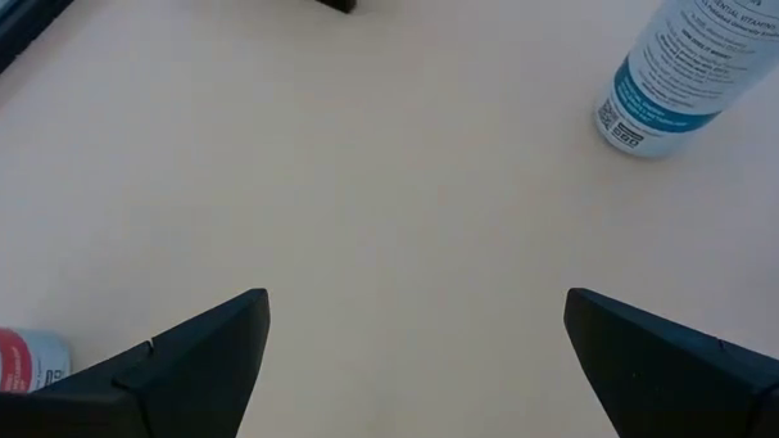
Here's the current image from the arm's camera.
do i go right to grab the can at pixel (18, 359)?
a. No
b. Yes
a
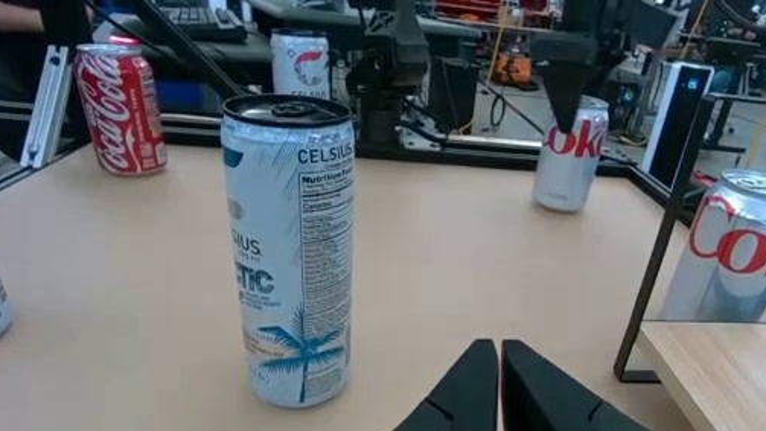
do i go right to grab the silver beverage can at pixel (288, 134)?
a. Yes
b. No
b
